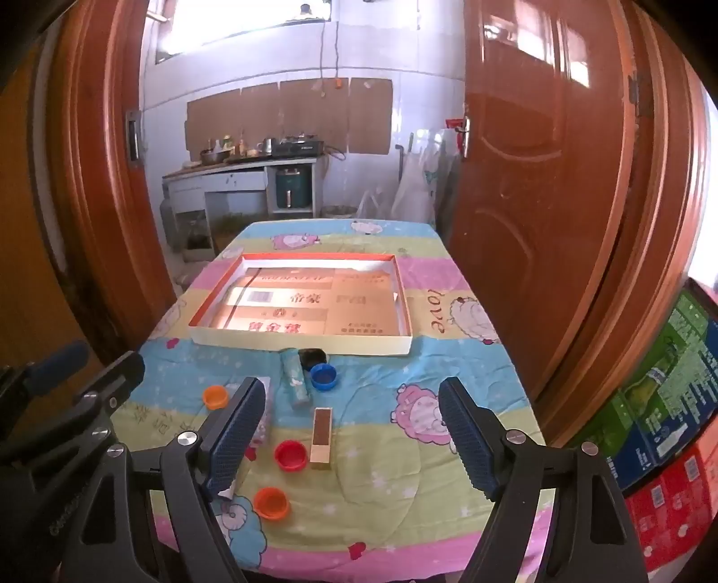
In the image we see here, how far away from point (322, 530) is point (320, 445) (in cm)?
8.0

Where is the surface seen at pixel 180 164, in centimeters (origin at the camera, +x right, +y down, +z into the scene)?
(-161.8, -133.1, 196.4)

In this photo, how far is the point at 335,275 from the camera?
19.60 inches

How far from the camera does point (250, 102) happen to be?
1700mm

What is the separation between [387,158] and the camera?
1.975 metres

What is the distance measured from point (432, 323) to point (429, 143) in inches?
82.37

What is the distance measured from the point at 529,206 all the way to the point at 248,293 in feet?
2.334

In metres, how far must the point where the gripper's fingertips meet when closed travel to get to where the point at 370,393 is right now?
0.177

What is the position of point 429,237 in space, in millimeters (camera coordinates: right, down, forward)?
(196, -181, 689)

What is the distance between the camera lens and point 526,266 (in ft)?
2.127

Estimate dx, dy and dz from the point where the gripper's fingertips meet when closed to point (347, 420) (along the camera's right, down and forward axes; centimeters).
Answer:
(-0.8, 7.9, 13.8)

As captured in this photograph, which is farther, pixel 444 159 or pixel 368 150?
pixel 368 150

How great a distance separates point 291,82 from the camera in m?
1.624

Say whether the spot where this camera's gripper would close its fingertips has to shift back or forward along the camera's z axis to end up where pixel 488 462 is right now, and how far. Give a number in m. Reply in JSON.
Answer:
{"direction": "back", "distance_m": 0.064}

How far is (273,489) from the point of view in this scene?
19.1 centimetres

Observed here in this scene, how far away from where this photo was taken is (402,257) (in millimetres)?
578

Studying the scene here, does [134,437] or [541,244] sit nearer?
[134,437]

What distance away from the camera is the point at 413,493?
7.94 inches

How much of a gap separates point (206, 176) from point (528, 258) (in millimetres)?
1948

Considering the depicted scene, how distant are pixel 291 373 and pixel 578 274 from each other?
583mm

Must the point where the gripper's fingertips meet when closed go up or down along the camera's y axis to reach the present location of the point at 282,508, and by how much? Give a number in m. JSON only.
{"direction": "down", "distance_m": 0.133}

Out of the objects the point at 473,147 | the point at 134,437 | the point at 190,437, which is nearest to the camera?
the point at 190,437

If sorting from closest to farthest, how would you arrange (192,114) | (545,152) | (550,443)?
(545,152)
(550,443)
(192,114)

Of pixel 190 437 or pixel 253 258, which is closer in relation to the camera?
pixel 190 437

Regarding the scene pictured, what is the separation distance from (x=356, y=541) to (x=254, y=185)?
192.6 centimetres

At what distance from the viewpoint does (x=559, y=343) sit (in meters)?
0.512

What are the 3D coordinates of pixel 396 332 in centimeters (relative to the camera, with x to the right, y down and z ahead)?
(5.9, 3.6, 38.0)
